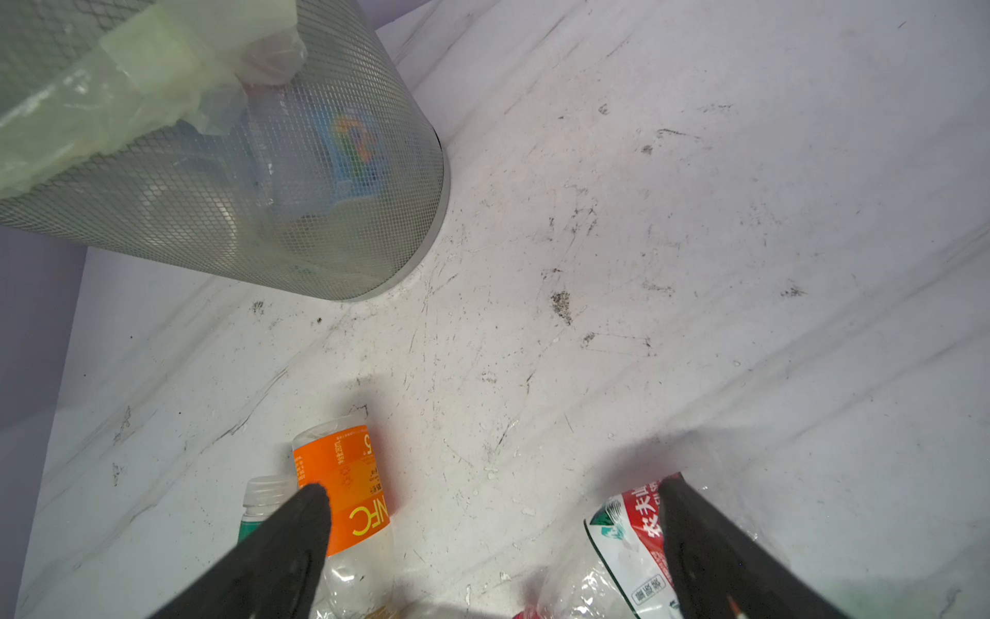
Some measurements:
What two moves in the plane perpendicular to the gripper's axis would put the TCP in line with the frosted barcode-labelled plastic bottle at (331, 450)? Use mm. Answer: 119 mm left / 129 mm down
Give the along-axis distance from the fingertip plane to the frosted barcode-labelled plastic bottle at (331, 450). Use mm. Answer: 130 mm
